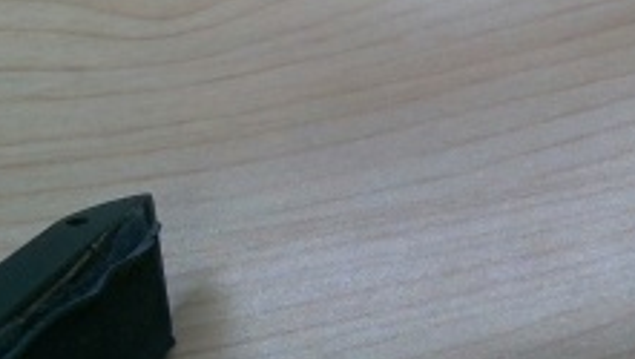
### what is distance of the spot at pixel <418, 124> to the camera
11.2 centimeters

### Work out how far the spot at pixel <168, 38> is from the camera's viewpoint.
12.8 centimeters

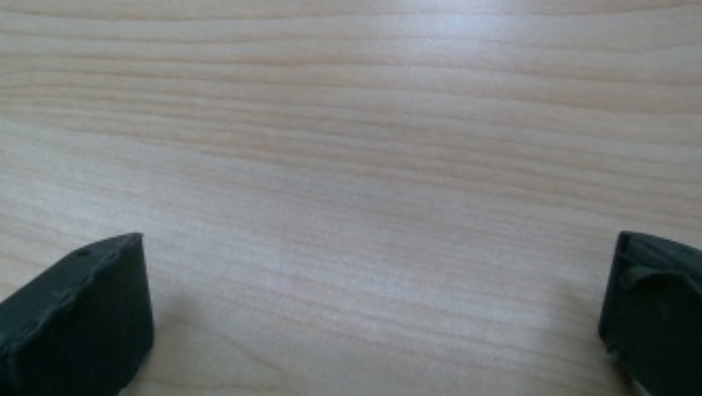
### what is distance of the spot at pixel <194, 11> to the camera
14.4 centimeters

### Work out how far the spot at pixel <58, 30> is from the camera's viewpoint.
14.0 centimeters

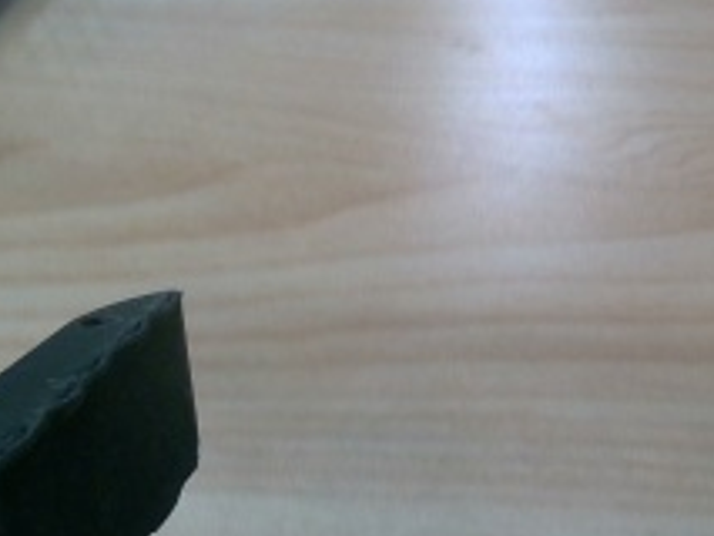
### what is distance of the spot at pixel <390, 249> to the camera
16.7 centimeters

### Work out how far the spot at pixel <239, 427> is from the camera's viewpoint.
13.9 centimeters

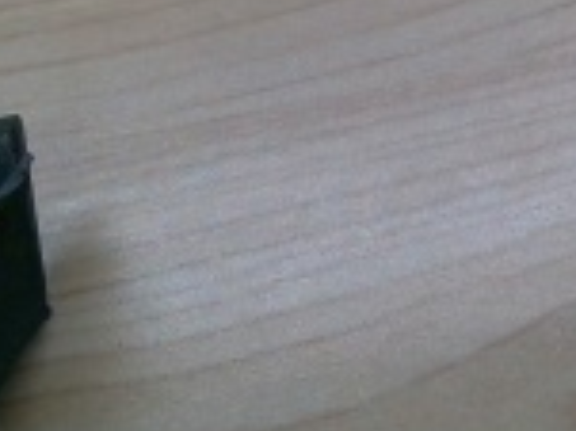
### what is distance of the spot at pixel <223, 226> to the camera
10.3 centimeters

### Work out how far the spot at pixel <185, 406> is from the camera's viewpoint.
9.7 centimeters

